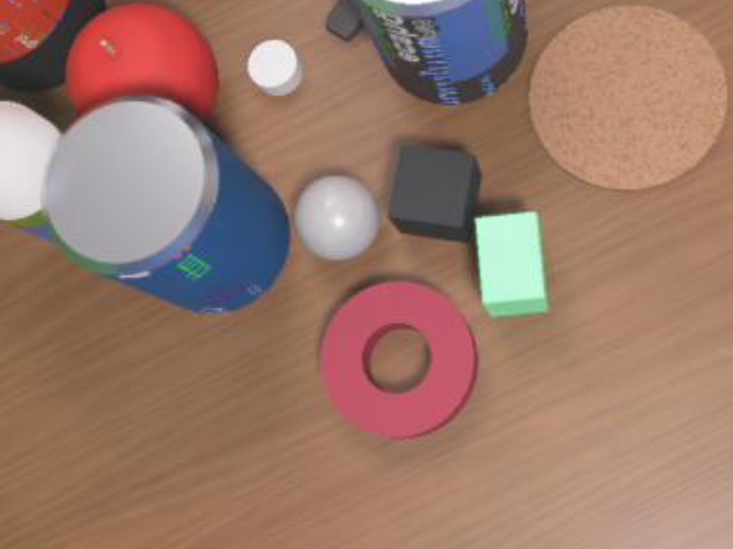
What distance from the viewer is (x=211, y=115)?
1.748ft

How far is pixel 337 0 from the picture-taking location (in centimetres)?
53.0

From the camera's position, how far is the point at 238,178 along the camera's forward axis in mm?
436

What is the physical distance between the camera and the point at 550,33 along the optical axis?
1.651 ft

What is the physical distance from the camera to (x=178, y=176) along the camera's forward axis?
0.41 metres

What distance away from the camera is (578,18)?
0.50 m

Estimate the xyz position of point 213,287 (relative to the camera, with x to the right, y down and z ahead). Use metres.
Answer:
(-0.066, 0.006, 0.459)

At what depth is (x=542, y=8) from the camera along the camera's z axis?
0.51m

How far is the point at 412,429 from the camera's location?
46.2cm

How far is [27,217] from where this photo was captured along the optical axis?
44.5 centimetres
